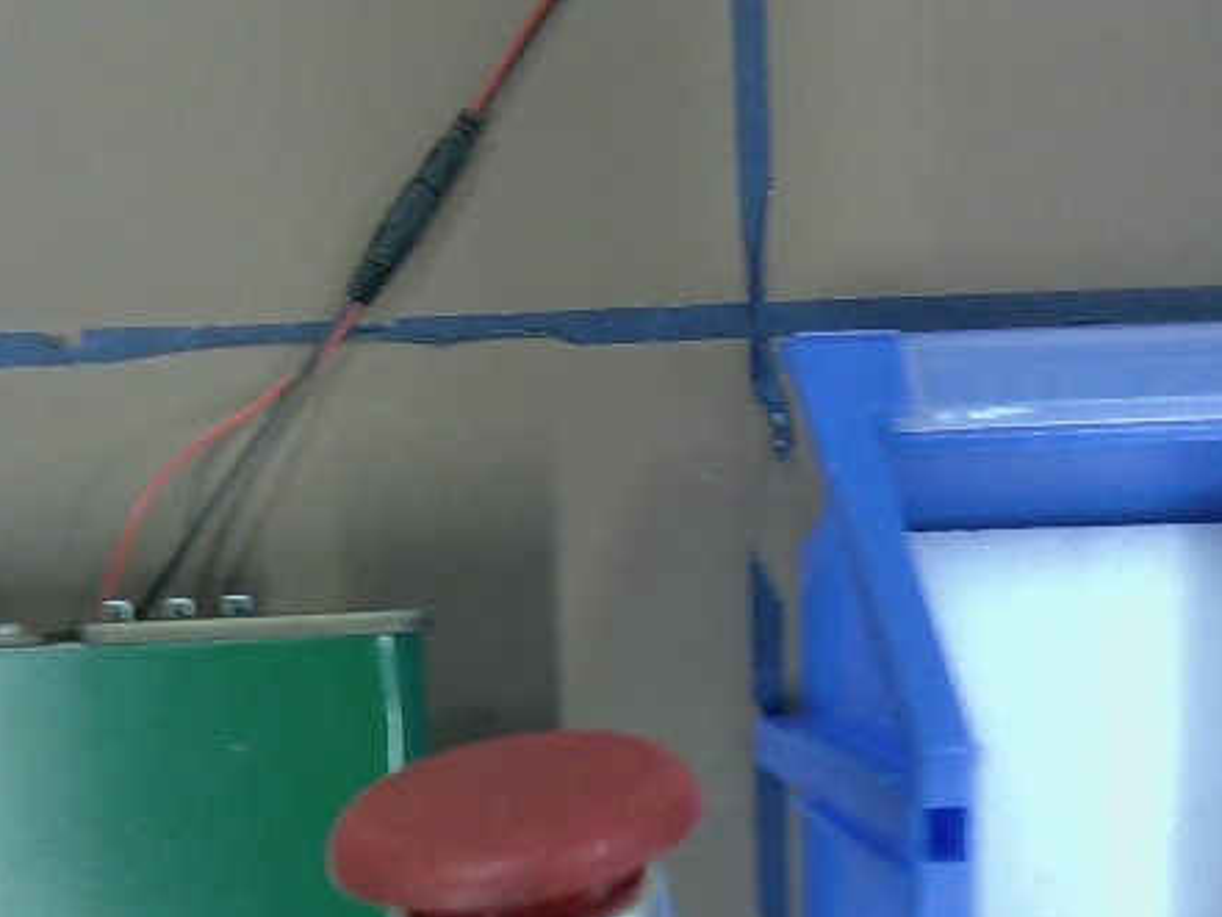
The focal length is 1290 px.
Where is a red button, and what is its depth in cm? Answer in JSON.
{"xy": [508, 835], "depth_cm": 13.7}
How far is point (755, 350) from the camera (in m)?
0.372
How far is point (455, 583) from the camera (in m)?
0.375
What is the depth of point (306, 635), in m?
0.306
